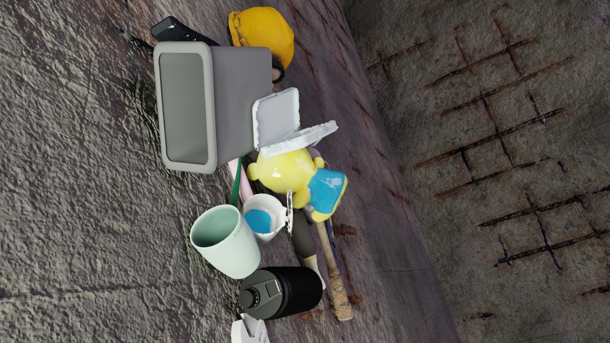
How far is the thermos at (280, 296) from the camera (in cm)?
76.3
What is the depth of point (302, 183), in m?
0.896
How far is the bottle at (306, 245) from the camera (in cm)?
99.4
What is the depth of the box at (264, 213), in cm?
74.7
